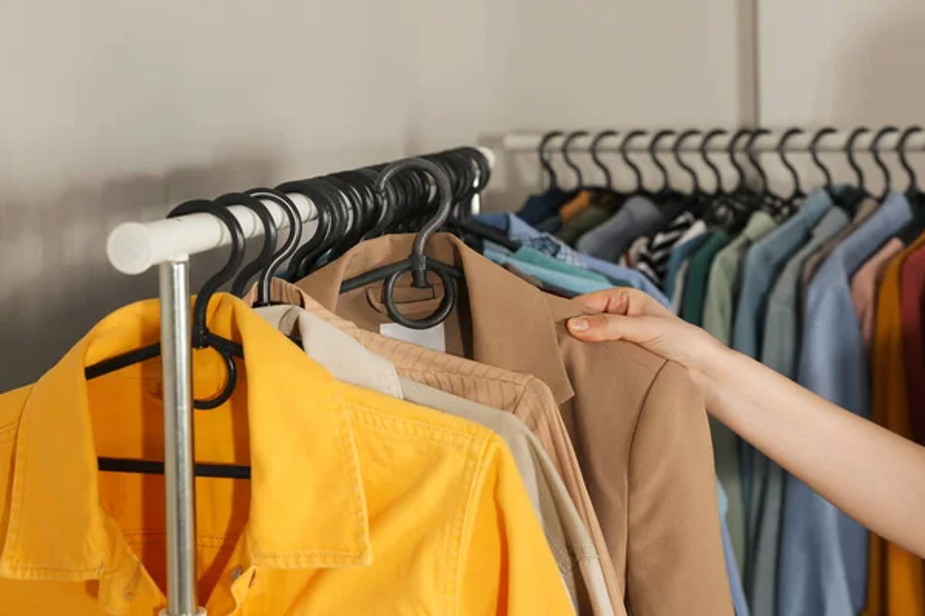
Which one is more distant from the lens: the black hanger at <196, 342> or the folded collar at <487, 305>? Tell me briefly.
The folded collar.
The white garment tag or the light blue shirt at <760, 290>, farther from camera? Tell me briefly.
The light blue shirt, I'd say.
